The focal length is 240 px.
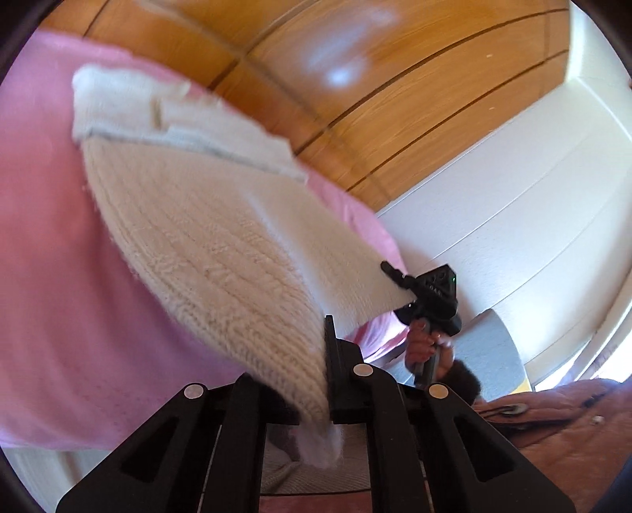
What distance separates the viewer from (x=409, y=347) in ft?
1.28

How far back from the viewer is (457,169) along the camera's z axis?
3.886 ft

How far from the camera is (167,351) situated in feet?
0.48

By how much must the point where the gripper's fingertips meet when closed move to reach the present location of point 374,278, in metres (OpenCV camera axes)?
(0.088, -0.015, 0.233)

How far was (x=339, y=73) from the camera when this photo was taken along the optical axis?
1.827 feet

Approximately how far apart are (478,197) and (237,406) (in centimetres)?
147.3

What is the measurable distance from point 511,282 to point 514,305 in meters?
0.13

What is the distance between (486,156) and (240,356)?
1.57m

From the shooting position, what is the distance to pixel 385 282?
1.241ft

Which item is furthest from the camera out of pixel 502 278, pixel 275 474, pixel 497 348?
pixel 502 278

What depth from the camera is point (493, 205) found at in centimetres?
107.2

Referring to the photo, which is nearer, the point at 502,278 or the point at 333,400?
the point at 333,400

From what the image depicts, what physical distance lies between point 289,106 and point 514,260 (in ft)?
4.20

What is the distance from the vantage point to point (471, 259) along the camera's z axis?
1.15m

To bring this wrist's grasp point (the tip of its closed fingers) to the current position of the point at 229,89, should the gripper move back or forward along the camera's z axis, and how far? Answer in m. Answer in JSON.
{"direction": "forward", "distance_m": 0.358}

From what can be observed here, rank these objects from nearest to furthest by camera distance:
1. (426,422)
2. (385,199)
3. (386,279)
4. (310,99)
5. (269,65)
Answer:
(426,422)
(386,279)
(269,65)
(310,99)
(385,199)

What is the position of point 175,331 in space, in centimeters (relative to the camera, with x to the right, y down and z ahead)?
(-10.8, 5.1, 16.2)

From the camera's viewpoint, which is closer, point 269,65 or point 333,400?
point 333,400

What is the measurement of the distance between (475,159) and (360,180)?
2.467 ft

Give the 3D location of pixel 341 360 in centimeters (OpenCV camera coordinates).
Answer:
(1.0, 3.8, 9.4)

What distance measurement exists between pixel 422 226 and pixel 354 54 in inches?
40.58

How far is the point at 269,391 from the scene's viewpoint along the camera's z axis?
3.08 inches

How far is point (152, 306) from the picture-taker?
15.6 cm

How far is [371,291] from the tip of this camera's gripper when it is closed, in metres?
0.21

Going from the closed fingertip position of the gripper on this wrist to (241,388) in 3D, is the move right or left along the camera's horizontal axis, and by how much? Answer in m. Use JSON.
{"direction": "left", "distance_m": 0.025}

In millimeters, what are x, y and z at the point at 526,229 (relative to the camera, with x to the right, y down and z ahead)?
(1139, -192, 961)

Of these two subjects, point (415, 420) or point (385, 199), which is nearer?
point (415, 420)
